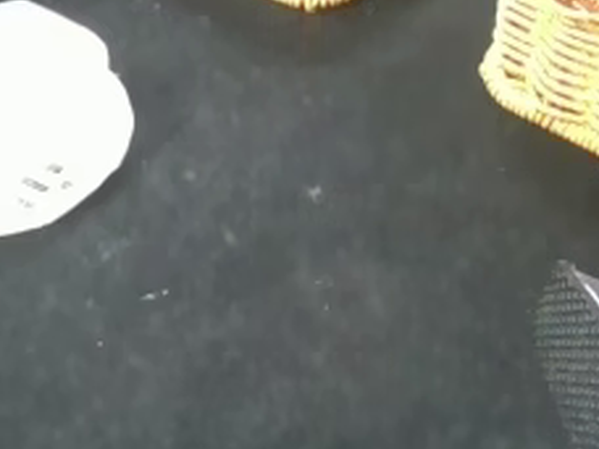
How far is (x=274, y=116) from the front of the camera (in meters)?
0.366

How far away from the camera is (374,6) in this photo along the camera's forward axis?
39.8 cm

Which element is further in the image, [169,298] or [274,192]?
[274,192]

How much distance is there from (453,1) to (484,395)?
186 mm

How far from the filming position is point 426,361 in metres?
0.292

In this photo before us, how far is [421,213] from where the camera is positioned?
1.074 feet

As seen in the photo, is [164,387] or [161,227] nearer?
[164,387]

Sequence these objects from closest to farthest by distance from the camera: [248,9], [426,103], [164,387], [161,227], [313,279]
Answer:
[164,387], [313,279], [161,227], [426,103], [248,9]

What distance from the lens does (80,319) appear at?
31.6 cm

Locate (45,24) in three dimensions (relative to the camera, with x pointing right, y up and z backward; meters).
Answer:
(-0.110, 0.087, -0.371)

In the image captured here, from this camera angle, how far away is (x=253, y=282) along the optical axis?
0.318 m

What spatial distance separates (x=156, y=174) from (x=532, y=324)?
0.516 ft

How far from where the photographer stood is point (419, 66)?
1.222ft

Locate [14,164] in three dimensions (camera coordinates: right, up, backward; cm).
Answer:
(-11.3, 2.5, -33.2)

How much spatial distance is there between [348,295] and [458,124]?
0.087m

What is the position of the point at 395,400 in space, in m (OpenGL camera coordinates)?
(0.031, -0.058, -0.284)

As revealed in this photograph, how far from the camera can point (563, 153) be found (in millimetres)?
337

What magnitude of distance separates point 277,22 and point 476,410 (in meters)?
0.203

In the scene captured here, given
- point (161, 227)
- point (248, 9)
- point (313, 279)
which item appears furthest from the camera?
point (248, 9)

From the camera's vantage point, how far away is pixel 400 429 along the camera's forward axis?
0.911 ft

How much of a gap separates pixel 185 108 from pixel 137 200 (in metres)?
0.051

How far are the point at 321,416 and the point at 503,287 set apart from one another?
77mm

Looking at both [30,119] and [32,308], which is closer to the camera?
[32,308]
